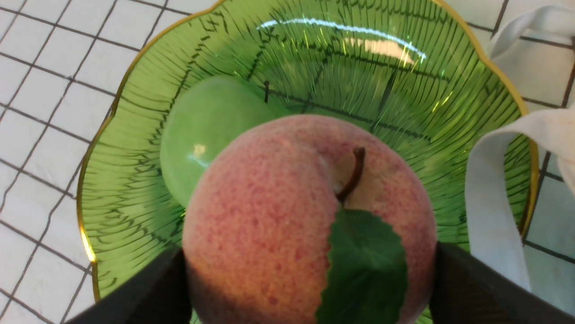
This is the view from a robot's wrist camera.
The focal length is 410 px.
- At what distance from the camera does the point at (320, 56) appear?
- 28.9cm
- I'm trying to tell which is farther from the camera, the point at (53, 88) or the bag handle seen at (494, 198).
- the point at (53, 88)
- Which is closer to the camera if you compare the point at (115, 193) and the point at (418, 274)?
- the point at (418, 274)
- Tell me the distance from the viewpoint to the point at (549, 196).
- 25.3cm
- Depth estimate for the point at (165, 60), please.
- 27.8cm
